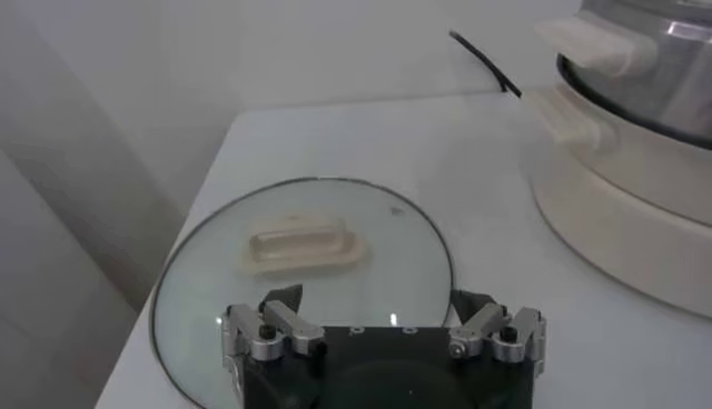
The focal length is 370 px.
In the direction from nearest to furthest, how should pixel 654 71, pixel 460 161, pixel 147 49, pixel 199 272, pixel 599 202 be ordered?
pixel 654 71
pixel 599 202
pixel 199 272
pixel 460 161
pixel 147 49

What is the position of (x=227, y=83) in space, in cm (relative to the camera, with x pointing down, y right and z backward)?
(-19.1, -20.4, -56.9)

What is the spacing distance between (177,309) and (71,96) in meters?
0.45

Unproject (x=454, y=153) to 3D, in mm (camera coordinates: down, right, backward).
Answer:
(-68, 125, -475)

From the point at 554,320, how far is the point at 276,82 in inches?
19.38

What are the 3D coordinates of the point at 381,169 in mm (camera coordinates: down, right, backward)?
(-46, 29, -462)

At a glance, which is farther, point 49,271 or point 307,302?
point 49,271

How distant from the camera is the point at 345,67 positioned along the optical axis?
0.56 metres

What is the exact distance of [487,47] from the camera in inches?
21.60

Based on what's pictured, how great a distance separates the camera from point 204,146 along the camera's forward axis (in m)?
0.64

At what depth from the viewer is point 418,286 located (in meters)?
0.32

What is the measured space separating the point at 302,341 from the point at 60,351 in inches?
24.41

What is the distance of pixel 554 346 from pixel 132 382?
1.092ft

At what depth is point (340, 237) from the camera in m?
0.32

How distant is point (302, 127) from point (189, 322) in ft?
1.08

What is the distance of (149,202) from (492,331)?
712mm

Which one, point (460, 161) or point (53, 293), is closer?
point (460, 161)

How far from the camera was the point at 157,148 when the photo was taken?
0.63 metres

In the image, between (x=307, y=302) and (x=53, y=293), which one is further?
(x=53, y=293)

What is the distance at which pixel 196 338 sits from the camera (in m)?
0.30

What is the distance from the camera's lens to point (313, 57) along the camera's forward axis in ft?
1.81

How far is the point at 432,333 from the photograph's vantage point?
0.512 feet

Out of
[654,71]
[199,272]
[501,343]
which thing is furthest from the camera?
[199,272]
